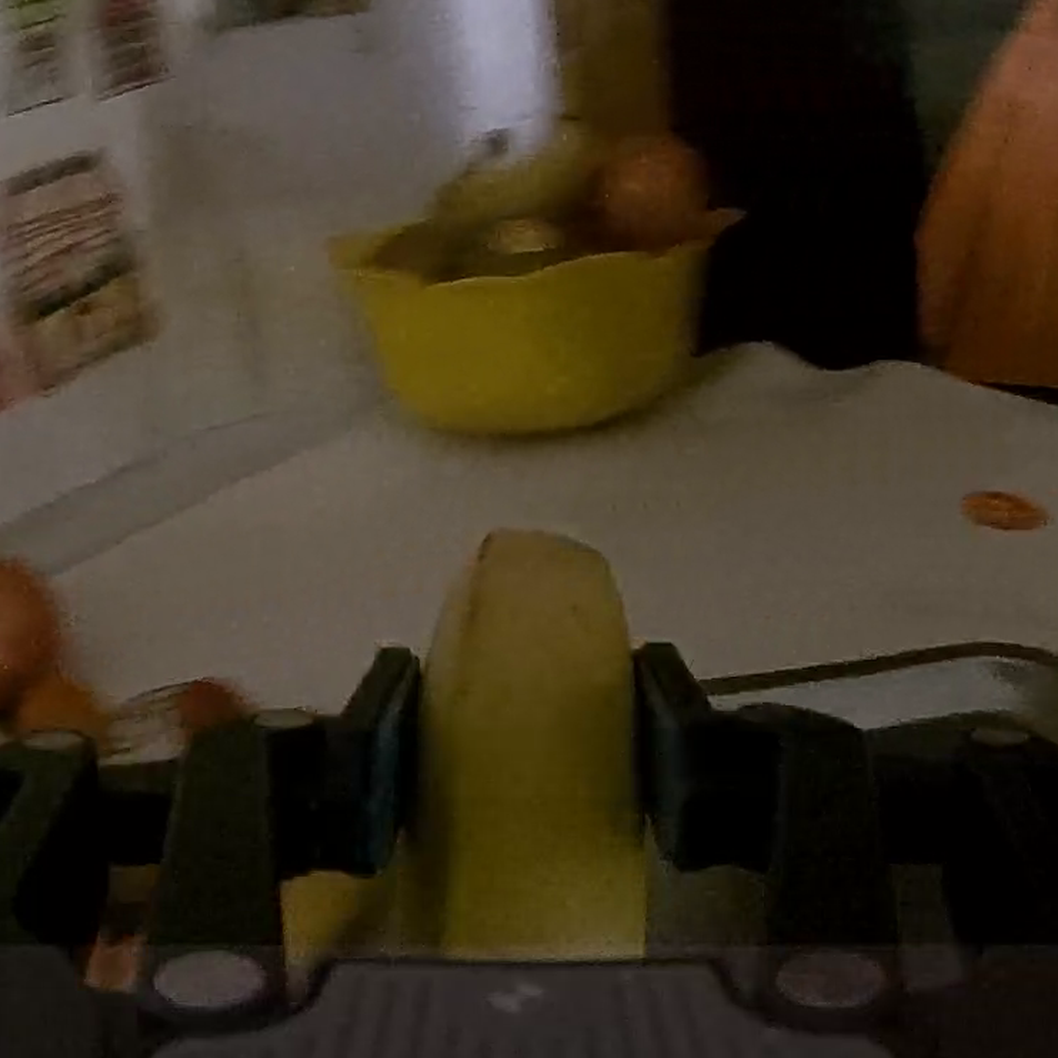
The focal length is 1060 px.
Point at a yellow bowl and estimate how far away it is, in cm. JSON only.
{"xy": [570, 344], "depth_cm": 50.1}
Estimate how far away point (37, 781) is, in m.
0.082
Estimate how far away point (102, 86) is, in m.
0.458
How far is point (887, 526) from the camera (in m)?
0.418
